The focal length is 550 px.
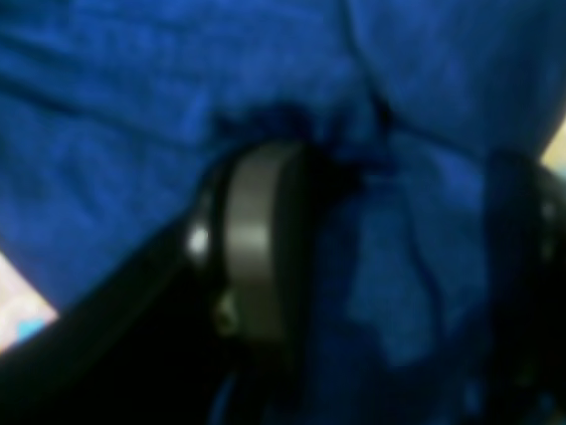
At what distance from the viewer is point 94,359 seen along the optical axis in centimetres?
6.9

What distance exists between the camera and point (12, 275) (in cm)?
23.2

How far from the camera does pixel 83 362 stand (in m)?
0.068

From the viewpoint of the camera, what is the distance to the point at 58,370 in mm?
67

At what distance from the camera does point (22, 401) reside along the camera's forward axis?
62 mm

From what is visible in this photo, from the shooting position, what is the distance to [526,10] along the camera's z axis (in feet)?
0.325

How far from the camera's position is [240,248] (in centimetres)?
8.9

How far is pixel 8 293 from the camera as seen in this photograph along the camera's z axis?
23.5 cm
